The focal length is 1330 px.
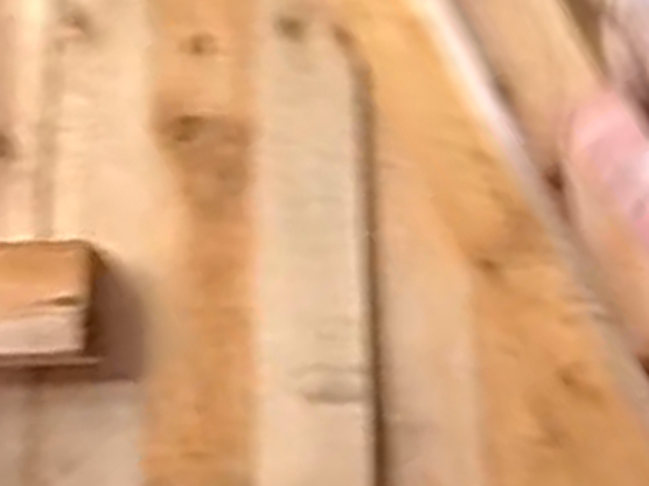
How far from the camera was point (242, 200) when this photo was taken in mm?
529

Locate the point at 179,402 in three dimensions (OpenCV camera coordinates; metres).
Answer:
(-0.055, 0.060, 0.507)

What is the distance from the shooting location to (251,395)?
0.503 meters

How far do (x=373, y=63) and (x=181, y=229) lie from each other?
0.334ft

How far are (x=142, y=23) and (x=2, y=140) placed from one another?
75 mm

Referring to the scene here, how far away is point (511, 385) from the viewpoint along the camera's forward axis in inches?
20.03

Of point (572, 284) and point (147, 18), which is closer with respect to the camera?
point (572, 284)

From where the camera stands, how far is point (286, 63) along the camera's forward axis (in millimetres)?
538

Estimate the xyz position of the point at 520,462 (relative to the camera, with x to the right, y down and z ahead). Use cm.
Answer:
(7.2, 8.1, 50.6)

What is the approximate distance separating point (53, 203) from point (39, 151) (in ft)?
0.078

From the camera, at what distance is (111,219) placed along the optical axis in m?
0.521

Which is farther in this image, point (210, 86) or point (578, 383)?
point (210, 86)

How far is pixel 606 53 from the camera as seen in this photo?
0.438 meters

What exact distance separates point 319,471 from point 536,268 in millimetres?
108

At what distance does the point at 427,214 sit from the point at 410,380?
0.212 feet

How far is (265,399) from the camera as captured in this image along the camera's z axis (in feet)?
1.625

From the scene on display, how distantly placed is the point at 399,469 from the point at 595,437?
0.075m

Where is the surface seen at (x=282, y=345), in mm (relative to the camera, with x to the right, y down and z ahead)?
(-16, 38, 500)

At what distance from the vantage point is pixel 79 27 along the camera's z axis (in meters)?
0.543

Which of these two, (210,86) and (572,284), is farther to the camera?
(210,86)

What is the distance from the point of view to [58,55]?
539 mm
